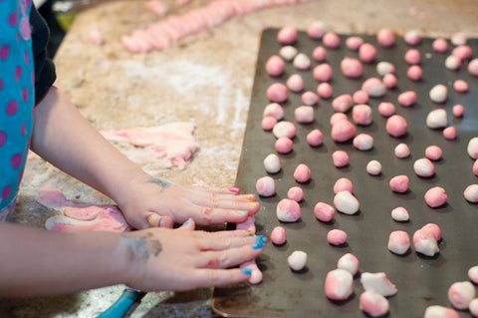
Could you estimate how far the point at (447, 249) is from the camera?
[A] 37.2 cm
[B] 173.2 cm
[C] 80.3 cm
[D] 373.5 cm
C
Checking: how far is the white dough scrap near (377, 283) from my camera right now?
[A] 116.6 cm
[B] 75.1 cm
B
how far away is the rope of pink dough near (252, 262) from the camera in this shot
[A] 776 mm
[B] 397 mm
A
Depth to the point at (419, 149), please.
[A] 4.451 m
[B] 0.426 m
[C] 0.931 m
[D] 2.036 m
C
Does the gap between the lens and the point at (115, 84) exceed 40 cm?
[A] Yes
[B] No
A
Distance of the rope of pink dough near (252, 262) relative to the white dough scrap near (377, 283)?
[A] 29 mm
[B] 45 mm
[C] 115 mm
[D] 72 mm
C
